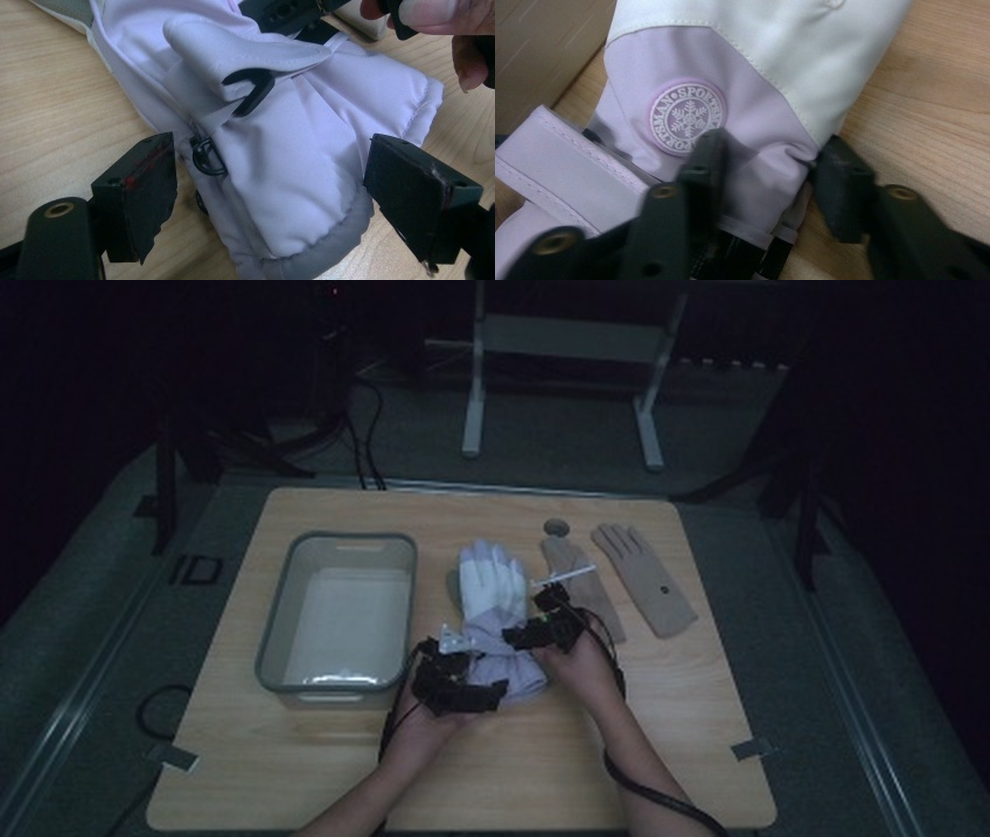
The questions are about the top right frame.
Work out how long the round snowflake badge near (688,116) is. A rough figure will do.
About 1 in.
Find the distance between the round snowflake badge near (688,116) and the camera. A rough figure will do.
That's 4 in.
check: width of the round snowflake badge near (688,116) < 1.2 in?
Yes.
